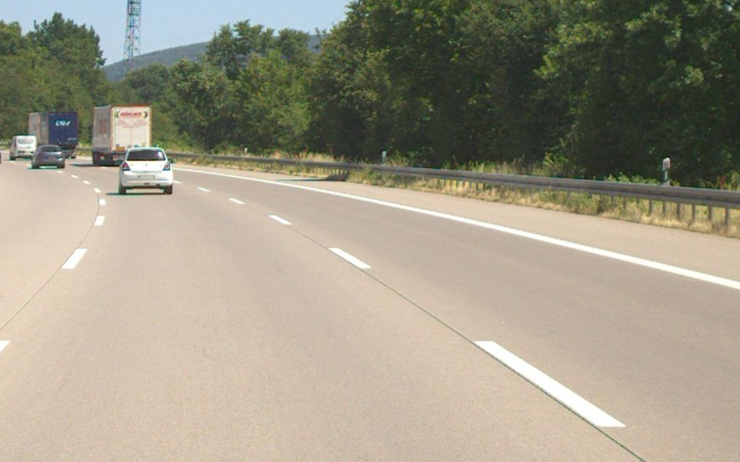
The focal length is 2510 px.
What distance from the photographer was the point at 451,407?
14887 mm

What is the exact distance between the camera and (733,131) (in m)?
67.0

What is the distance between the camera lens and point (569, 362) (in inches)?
702

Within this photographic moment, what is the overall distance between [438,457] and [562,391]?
11.5ft

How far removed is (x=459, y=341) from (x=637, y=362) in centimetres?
221

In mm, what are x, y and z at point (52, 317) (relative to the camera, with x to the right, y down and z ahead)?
(-2809, 764, 22102)

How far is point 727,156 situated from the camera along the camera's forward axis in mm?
66699

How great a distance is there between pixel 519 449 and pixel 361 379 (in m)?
3.60

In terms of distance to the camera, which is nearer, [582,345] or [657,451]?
[657,451]

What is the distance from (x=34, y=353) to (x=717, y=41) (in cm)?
4955

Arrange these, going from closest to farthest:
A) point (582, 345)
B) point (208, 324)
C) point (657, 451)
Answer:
1. point (657, 451)
2. point (582, 345)
3. point (208, 324)

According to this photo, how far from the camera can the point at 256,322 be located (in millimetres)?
21769

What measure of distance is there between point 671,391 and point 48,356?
4.72 meters

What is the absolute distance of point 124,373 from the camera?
16858 millimetres

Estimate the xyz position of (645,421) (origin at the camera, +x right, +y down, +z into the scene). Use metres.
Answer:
(1.53, 1.05, 14.07)

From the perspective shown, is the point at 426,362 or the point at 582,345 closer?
the point at 426,362

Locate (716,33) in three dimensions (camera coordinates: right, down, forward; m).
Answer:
(9.08, -5.16, 66.14)

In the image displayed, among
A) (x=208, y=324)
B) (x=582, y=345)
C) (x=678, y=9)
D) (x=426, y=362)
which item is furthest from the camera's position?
(x=678, y=9)

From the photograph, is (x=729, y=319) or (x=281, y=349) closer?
(x=281, y=349)

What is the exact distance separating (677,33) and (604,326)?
46.5m

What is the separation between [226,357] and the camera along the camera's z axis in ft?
59.1

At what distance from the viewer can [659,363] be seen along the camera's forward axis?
58.3 feet

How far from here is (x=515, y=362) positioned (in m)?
17.8
